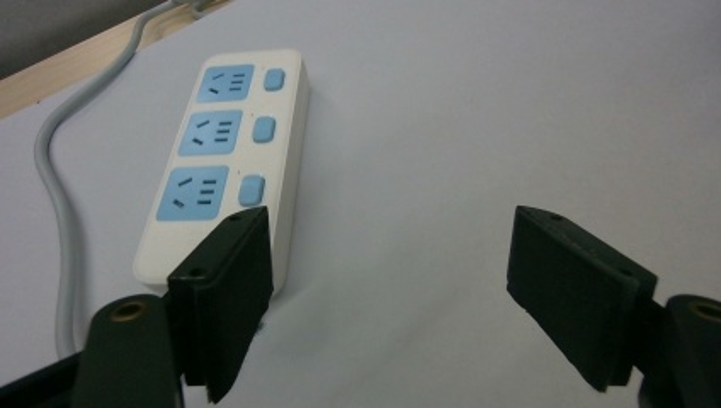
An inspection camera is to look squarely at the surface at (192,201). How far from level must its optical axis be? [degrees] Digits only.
89
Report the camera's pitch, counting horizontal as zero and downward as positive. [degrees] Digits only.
59
